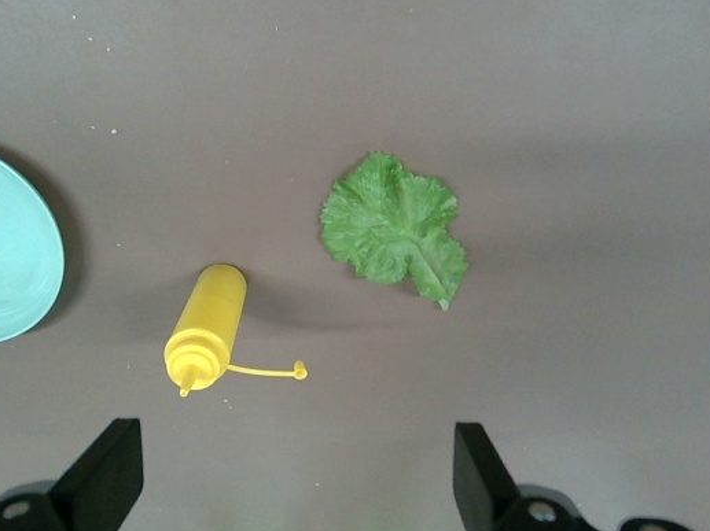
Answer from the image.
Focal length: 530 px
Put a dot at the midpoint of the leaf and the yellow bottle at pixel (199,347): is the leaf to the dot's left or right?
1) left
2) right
2

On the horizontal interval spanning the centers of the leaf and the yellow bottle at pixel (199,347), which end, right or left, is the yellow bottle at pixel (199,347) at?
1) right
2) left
2

